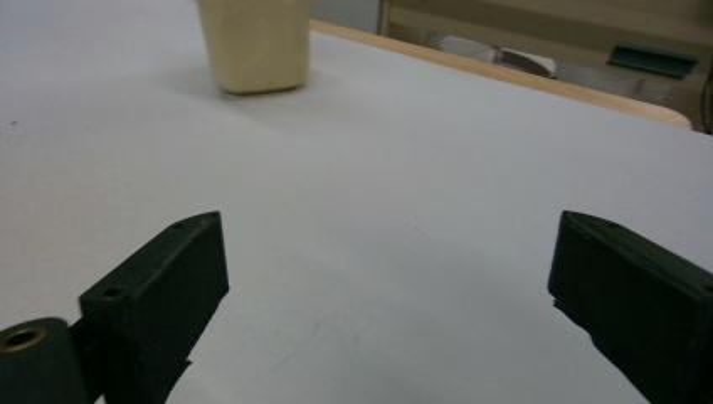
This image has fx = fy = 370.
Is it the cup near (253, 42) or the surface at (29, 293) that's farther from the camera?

The cup near (253, 42)

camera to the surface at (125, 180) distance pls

About 221mm

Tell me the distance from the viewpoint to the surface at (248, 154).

About 247mm

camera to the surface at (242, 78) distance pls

About 289mm

